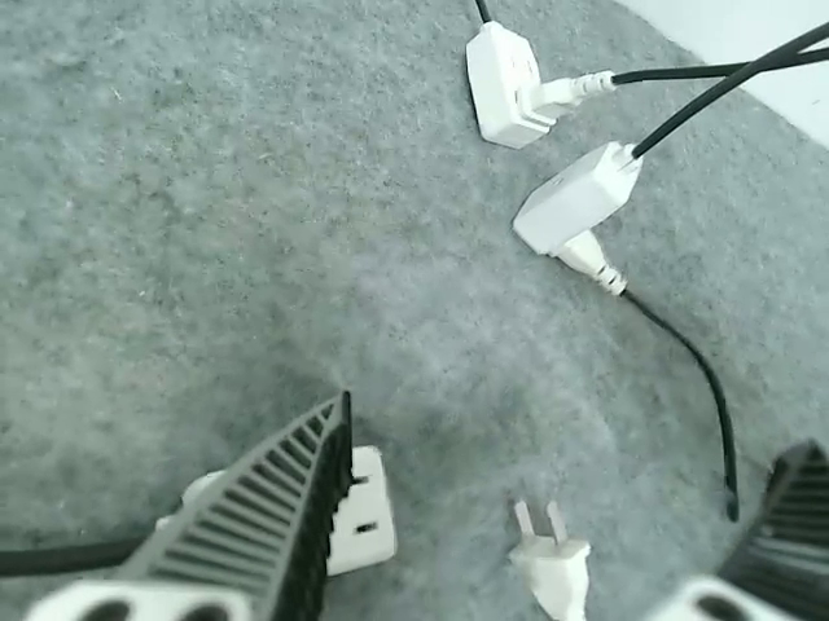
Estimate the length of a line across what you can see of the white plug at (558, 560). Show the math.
Physical size ≈ 2.4 cm
Edges: (510, 559), (585, 562)
Apparent size = √((585 - 510)² + (562 - 559)²) = 75 px
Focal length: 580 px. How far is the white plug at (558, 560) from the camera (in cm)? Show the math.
Depth = focal length × physical size / apparent size = 580 × 2.4 / 75 = 18.6 cm
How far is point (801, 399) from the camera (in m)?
0.343
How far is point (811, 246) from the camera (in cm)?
43.9
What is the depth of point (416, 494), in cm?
18.5
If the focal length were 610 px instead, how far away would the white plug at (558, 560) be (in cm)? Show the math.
Depth = focal length × physical size / apparent size = 610 × 2.4 / 75 = 19.5 cm
